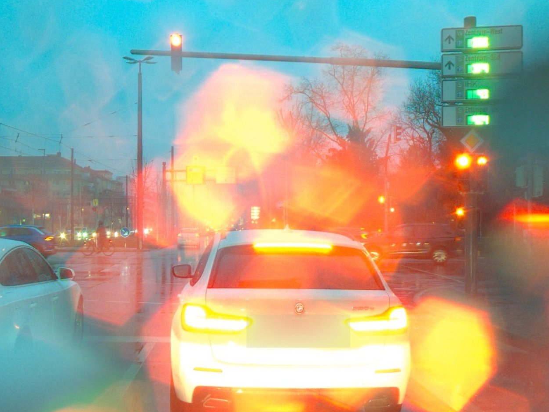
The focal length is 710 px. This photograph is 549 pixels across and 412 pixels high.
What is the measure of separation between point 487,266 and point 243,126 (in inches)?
2555

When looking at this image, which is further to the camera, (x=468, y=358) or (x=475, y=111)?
(x=475, y=111)

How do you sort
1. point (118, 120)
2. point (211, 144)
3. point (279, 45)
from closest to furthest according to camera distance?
point (279, 45)
point (118, 120)
point (211, 144)

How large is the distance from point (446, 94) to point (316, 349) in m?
12.8

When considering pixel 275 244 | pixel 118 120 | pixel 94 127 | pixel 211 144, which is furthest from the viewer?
pixel 211 144

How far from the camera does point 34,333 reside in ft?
18.9

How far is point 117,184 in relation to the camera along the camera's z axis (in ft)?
159

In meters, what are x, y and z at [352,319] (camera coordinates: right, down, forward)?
(0.53, 0.74, 4.89)

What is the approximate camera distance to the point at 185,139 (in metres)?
68.8

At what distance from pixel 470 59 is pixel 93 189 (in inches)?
1410

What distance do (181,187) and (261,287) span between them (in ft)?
212

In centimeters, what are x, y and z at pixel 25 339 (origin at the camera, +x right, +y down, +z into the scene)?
(-211, 108, 591)

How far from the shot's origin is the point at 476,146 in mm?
16705

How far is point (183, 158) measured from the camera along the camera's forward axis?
226ft

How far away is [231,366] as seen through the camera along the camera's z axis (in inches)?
186

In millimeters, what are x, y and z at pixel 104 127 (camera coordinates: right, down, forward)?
(-11597, -5076, 47962)

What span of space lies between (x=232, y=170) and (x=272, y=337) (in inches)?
2549

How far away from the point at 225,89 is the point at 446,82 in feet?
175

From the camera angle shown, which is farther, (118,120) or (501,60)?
(118,120)

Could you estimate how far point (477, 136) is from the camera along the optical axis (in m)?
16.7

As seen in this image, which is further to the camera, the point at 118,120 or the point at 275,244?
the point at 118,120

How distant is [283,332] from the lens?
484 centimetres

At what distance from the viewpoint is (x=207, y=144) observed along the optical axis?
69032 millimetres
